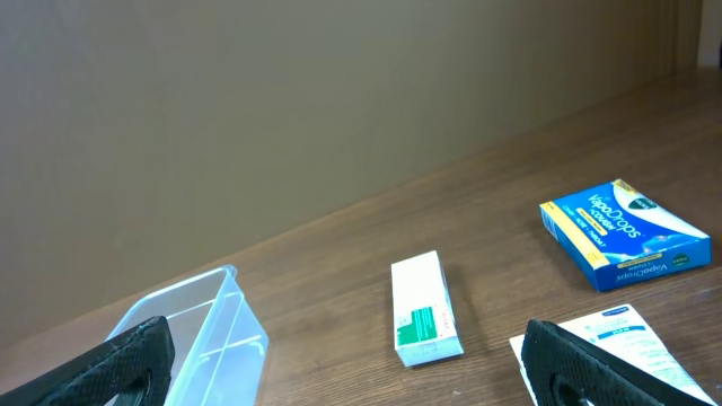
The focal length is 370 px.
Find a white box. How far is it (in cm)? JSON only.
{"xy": [426, 343], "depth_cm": 29.2}
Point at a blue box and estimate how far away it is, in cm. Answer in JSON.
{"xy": [630, 244], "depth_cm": 29.1}
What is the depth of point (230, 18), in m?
0.51
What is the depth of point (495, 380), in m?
0.27
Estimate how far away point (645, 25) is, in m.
0.55
